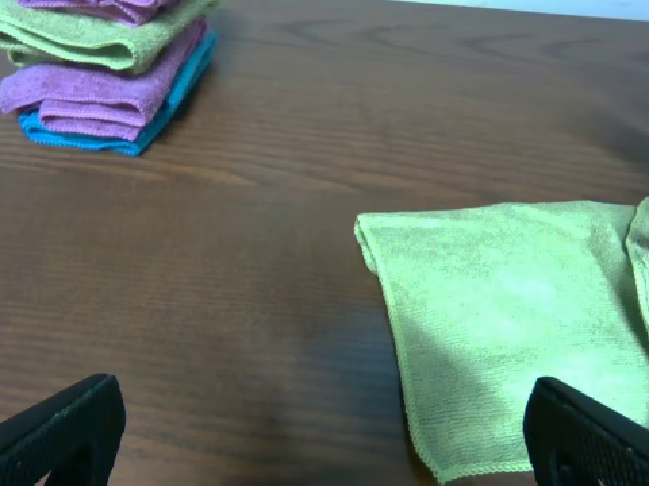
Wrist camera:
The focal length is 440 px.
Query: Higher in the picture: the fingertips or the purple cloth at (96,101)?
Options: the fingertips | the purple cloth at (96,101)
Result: the purple cloth at (96,101)
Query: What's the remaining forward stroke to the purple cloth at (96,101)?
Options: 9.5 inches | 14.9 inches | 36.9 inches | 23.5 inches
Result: 9.5 inches
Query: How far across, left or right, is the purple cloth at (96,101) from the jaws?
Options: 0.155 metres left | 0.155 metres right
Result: 0.155 metres left
